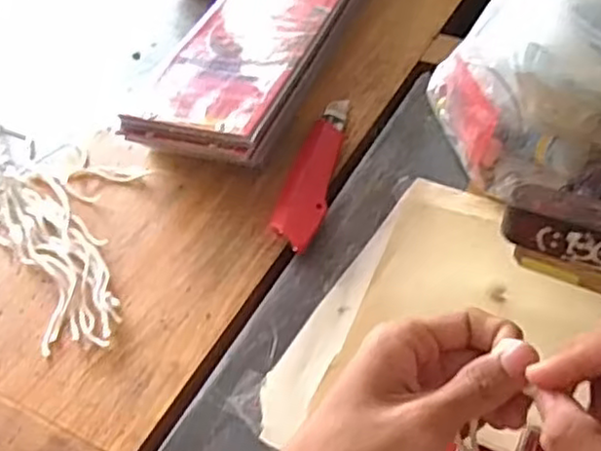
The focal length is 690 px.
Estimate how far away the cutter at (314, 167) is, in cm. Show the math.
Opposite edges: (348, 101), (287, 242)
Real span across the view: about 11.3 cm
Span in the image = sqrt((348 - 287)^2 + (242 - 101)^2) = 154 px
Depth = focal length * real span / span in the image = 690 * 11.3 / 154 = 50.6 cm
